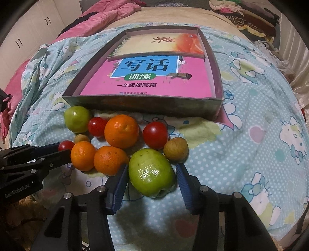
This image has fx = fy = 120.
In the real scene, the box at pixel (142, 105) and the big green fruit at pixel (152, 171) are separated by 7 cm, point to point.
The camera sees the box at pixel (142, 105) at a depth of 13 cm.
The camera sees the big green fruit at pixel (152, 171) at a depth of 10 cm.
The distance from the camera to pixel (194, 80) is 15 cm.
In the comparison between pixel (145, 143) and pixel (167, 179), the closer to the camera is pixel (167, 179).
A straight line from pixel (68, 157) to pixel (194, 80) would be 20 cm long.
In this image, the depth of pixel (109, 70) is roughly 19 cm.
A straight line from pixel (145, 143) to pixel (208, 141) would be 7 cm long.
